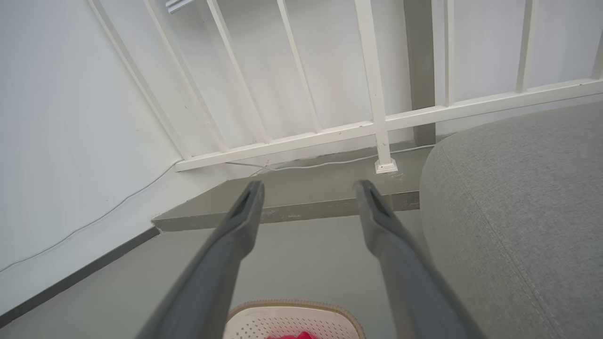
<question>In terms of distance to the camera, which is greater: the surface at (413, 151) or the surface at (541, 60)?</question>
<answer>the surface at (413, 151)</answer>
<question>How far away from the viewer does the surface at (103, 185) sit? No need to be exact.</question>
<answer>87 cm</answer>
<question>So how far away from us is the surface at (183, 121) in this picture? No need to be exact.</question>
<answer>95 cm</answer>
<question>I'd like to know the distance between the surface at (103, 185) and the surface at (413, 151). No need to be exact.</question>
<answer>118 cm</answer>
